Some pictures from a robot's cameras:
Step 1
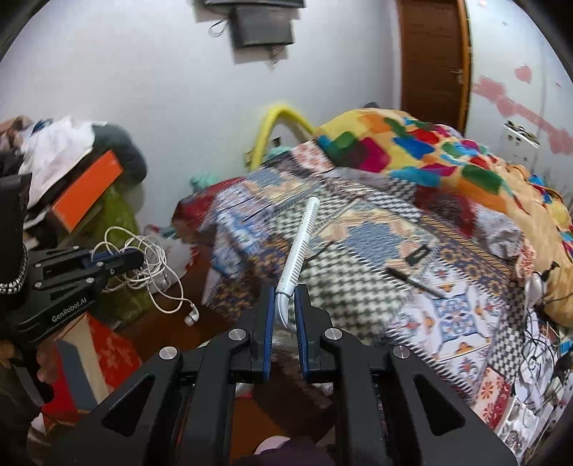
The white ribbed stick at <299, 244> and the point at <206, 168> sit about 124.2 cm from each other.
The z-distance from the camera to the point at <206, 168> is 121.8 cm.
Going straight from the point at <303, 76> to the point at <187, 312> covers 164.4 cm.
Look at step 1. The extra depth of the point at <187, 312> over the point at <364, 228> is 42.1 cm.
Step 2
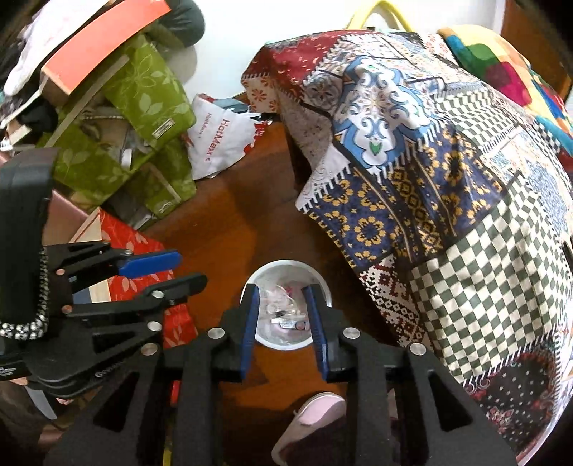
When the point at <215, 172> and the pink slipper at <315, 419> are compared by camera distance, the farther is the point at <215, 172>.
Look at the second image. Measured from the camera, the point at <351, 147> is 22.9 cm away.
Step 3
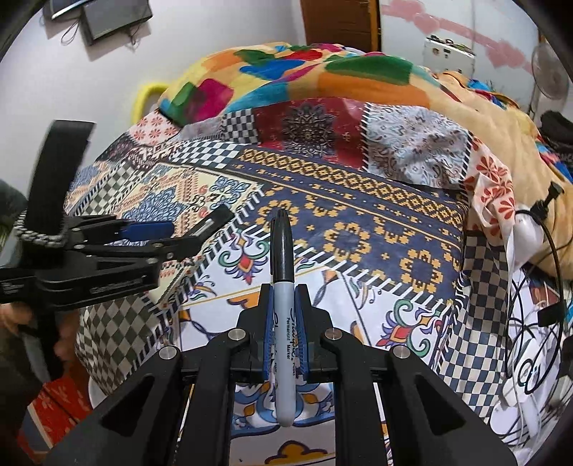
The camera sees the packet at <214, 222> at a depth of 21.9 cm.
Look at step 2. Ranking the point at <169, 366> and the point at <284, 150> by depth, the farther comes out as the point at <284, 150>.
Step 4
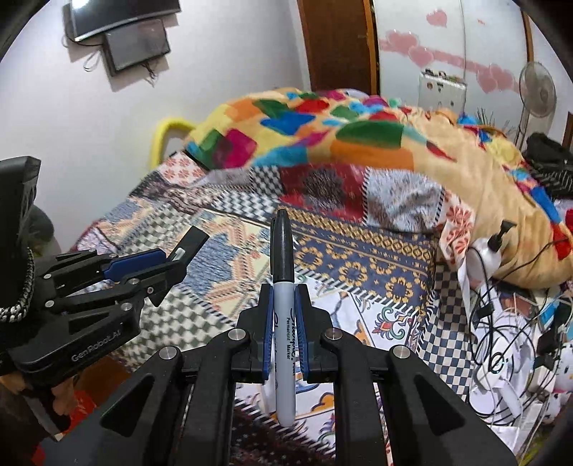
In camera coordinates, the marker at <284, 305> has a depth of 11.1 cm.
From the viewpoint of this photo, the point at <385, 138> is 41.5 cm away.
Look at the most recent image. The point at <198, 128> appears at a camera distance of 75.1 cm.
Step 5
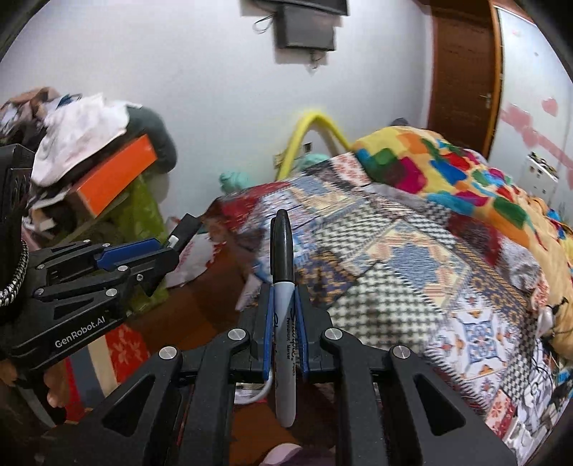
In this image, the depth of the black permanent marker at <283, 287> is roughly 11.3 cm.
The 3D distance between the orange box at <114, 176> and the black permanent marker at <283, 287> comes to 56.9 cm.
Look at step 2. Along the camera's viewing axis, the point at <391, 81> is 17.5 cm out.
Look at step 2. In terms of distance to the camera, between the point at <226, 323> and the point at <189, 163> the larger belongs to the point at <189, 163>.
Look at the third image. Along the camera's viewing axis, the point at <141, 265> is 11.2 cm out.
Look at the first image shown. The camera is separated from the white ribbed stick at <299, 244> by 13.4 cm.
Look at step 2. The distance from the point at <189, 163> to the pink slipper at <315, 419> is 90.7 cm.
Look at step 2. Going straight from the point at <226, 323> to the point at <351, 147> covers 22.5 cm.
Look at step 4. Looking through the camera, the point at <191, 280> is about 34.2 cm away.
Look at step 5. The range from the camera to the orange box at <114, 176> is 43.8 cm.
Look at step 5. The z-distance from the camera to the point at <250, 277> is 47.9 cm.
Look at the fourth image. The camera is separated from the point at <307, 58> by 204.3 cm.
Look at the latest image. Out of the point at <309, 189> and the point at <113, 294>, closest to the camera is the point at <113, 294>.
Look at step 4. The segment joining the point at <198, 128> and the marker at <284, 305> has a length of 85.3 cm.
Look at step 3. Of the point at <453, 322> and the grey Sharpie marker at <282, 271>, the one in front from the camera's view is the grey Sharpie marker at <282, 271>.
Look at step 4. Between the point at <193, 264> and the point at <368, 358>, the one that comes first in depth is the point at <368, 358>.
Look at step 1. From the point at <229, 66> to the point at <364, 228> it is 115.7 cm.
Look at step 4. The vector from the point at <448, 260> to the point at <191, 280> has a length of 41.4 cm.
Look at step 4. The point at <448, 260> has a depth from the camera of 26.6 cm.
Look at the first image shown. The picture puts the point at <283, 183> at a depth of 62.5 cm.
